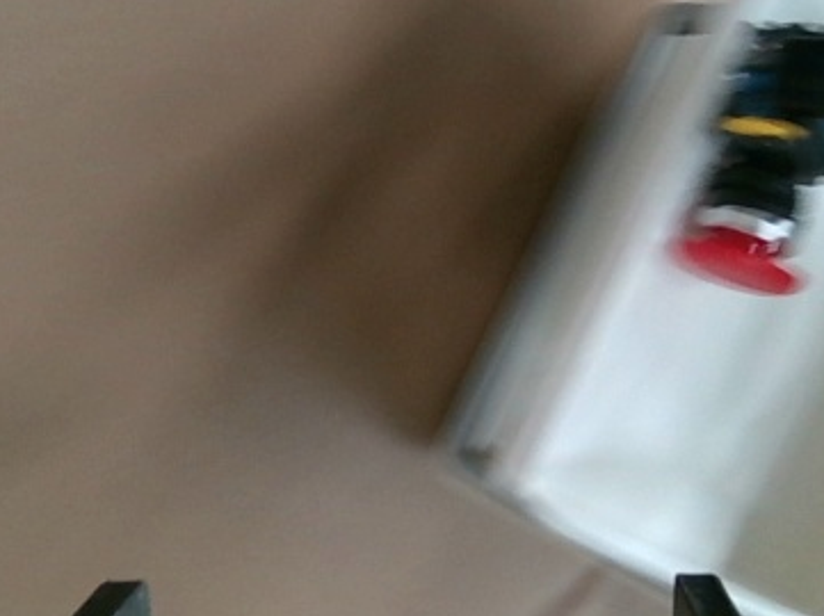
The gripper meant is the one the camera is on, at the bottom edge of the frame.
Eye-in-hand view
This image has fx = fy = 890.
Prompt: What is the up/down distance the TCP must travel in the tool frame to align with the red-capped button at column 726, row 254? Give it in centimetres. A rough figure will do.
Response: Nudge it 5 cm up.

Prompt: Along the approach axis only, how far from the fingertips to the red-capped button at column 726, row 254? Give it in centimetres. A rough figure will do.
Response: I'd say 16 cm.

